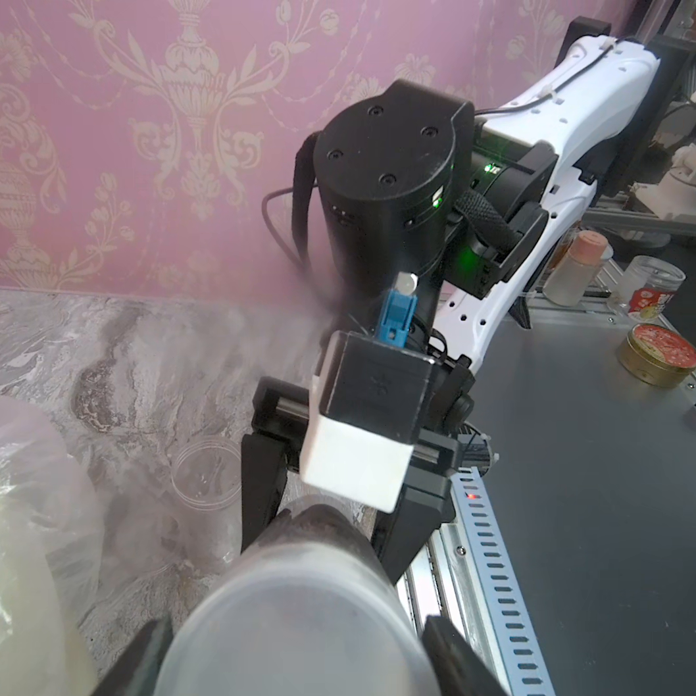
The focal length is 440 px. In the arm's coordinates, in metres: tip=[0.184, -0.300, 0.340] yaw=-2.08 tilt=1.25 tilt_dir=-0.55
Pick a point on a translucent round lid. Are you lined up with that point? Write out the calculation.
Translucent round lid: at (297, 683)
Where the gripper would land if it went straight down: (299, 638)
Gap right in the image ~ 0.000 m
Gap up in the image ~ -0.009 m
Image right, in the arm's axes = (cos(yaw), sin(yaw)) = (cos(-2.08), sin(-2.08)) = (-0.487, -0.873)
Image up, in the arm's axes = (-sin(yaw), cos(yaw)) = (0.873, -0.487)
Move = gap right * image right + gap up * image up = 0.000 * (-0.487, -0.873) + (-0.009) * (0.873, -0.487) = (-0.008, 0.004) m
Goal = tip + move = (0.184, -0.300) + (-0.008, 0.004) = (0.176, -0.296) m
Distance to move = sqrt((-0.008)**2 + 0.004**2) = 0.009 m
Lined up (within 0.02 m)? 0.009 < 0.02, so yes
